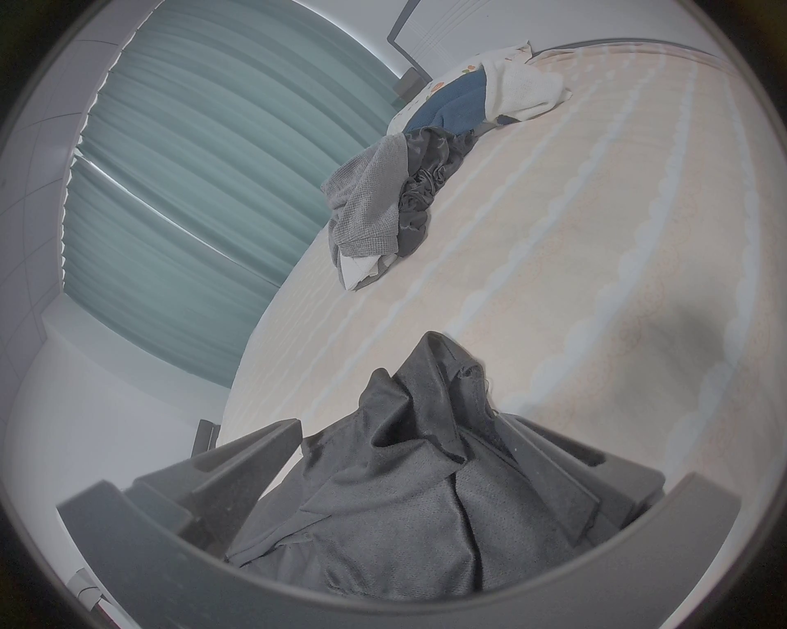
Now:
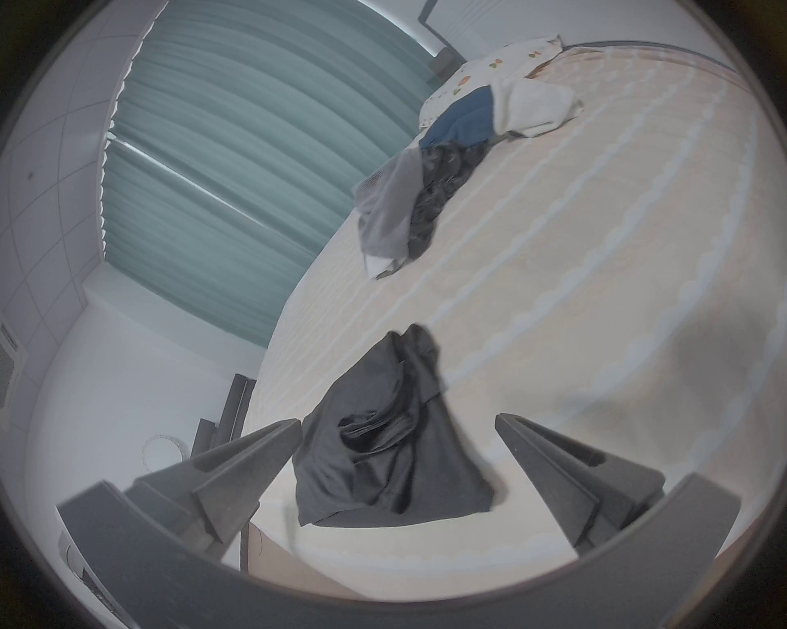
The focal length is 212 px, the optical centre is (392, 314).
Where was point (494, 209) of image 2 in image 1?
[506, 184]
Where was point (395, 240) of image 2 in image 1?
[382, 230]
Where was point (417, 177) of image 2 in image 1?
[403, 161]
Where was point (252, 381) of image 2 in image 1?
[217, 426]
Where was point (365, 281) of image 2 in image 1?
[339, 295]
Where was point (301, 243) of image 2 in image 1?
[264, 274]
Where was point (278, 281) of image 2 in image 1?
[242, 315]
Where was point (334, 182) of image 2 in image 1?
[299, 206]
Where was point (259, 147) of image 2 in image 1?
[222, 170]
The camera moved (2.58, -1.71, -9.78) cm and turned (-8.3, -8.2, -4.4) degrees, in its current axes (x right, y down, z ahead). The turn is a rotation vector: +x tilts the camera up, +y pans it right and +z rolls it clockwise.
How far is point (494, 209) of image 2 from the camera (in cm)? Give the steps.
In image 1: (506, 184)
Lens distortion: too large to triangulate
Estimated depth ≈ 24.9 cm
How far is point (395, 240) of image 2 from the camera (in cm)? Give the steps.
In image 1: (382, 230)
Lens distortion: small
Without the rotation = (382, 230) rotated by (8.3, 8.2, 4.4) degrees = (421, 192)
Parallax in y = 192 - 240 = -48 px
Pixels from centre = 192 - 314 = -122 px
Depth = (focal length · move down - pixels from centre · move ahead) / parallax = (212 · (-1.71) - (-122) · (-9.78)) / (-48) = (-362.52 - 1193.16) / (-48) = -1555.68 / (-48) = 32.4 cm
